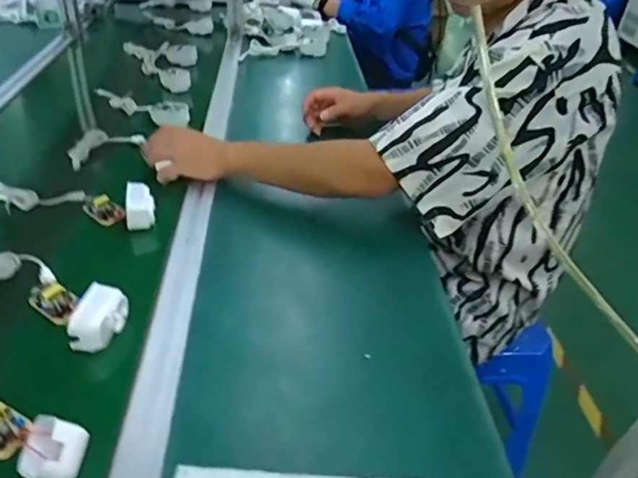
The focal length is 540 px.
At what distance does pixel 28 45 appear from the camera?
1.563m

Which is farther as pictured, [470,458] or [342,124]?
[342,124]

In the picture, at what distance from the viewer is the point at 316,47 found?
1.443 metres

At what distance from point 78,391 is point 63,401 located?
1.8 cm

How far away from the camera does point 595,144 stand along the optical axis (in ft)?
2.443

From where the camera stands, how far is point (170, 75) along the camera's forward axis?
116.9 cm

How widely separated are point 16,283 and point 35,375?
0.110 m

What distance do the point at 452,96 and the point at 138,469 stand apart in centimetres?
55.5

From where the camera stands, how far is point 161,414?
48.2 centimetres

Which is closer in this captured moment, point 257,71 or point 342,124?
point 342,124

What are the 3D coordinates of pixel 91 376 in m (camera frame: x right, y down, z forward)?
(-0.263, 0.160, 0.611)

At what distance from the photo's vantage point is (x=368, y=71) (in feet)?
6.234

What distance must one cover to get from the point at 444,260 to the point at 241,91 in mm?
881

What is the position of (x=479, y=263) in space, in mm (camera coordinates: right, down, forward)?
(242, 37, 835)

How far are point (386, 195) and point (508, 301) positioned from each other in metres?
0.327

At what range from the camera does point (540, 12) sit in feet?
2.314

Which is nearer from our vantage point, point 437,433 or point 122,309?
point 437,433

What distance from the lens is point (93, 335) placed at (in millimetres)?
526

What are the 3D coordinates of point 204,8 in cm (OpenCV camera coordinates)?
(-39.4, -79.2, 184.5)

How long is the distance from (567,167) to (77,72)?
55.73 inches

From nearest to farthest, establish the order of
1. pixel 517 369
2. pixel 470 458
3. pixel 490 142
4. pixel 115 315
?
pixel 470 458 → pixel 115 315 → pixel 490 142 → pixel 517 369

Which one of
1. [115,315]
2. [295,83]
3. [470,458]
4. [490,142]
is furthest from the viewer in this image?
[295,83]

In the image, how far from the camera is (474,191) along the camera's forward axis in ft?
2.401
